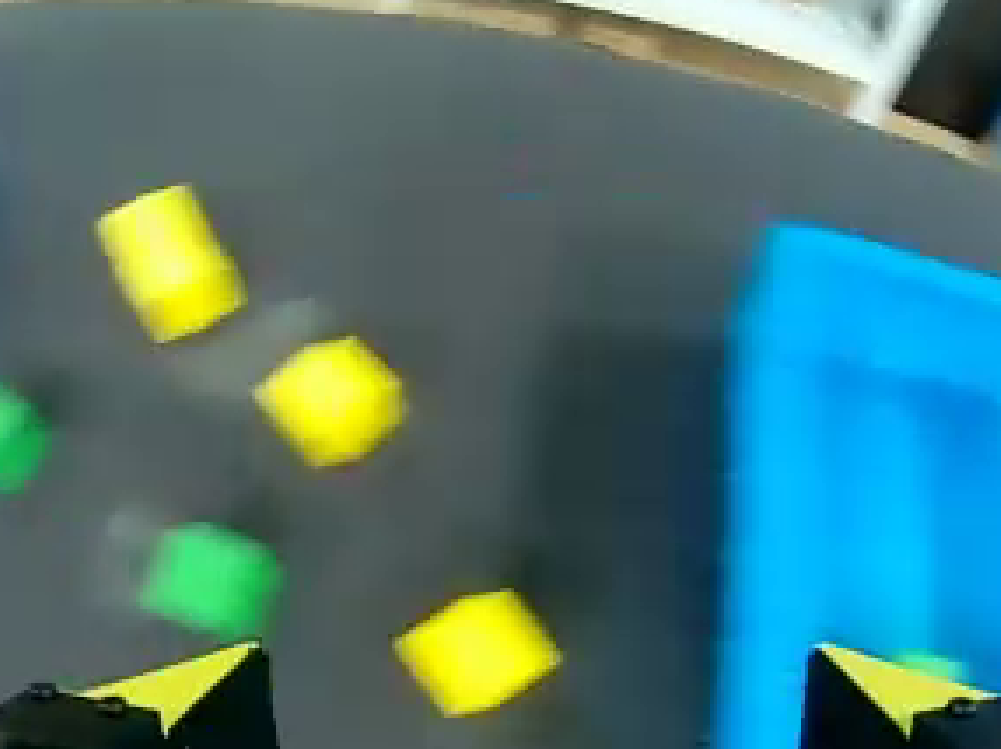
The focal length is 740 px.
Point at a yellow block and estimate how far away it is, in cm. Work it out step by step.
Position in the image: (337, 397)
Opposite edges: (298, 355), (375, 446)
Span in pixels = sqrt((375 - 298)^2 + (446 - 355)^2) = 119 px
Actual span ≈ 4.5 cm
Depth = focal length * actual span / span in pixels = 740 * 4.5 / 119 = 28.0 cm
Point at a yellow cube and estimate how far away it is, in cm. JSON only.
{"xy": [477, 652], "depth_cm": 22.3}
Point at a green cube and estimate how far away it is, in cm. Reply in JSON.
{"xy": [211, 579], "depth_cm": 22.3}
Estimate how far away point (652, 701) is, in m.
0.251
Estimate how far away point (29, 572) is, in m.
0.240
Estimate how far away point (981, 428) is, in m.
0.312
